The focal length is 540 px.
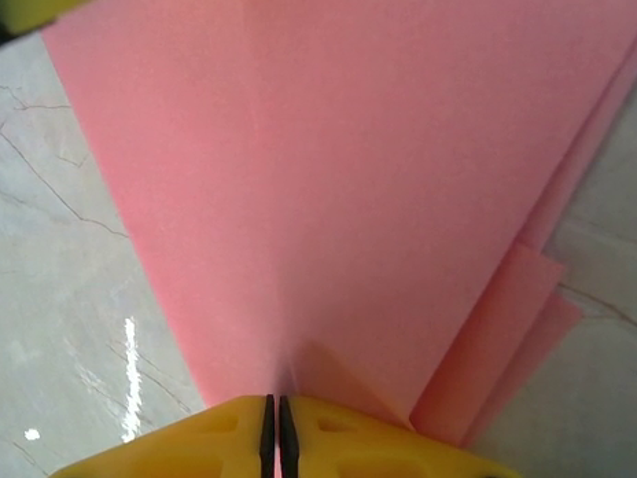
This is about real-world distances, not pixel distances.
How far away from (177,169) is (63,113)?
1.24 inches

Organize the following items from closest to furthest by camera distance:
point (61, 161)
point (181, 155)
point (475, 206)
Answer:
point (475, 206) < point (181, 155) < point (61, 161)

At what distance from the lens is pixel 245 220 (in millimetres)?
83

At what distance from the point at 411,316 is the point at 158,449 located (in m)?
0.04

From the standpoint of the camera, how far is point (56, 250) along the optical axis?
119 mm

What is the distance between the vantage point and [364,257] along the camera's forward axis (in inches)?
2.89

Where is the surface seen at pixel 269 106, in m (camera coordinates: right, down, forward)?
(-0.007, -0.018, 0.073)

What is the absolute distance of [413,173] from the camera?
65mm

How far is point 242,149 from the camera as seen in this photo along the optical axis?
7.8 centimetres

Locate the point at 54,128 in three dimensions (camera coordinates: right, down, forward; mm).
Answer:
(-53, -22, 103)

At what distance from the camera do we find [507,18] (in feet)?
0.18

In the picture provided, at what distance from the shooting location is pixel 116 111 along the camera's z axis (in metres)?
0.09

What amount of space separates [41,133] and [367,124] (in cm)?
7.5

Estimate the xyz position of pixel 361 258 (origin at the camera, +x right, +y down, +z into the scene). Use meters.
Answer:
(0.006, 0.003, 0.074)

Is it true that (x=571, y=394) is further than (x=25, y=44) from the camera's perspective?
No

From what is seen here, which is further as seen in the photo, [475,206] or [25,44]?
[25,44]

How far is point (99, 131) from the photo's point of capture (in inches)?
3.74

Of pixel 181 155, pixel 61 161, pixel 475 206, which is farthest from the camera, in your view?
pixel 61 161

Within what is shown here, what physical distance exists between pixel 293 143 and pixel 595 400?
0.156 feet

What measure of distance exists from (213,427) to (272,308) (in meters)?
0.02

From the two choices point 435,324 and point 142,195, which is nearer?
point 435,324

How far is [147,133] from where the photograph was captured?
0.09 metres

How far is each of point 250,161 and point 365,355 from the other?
33mm
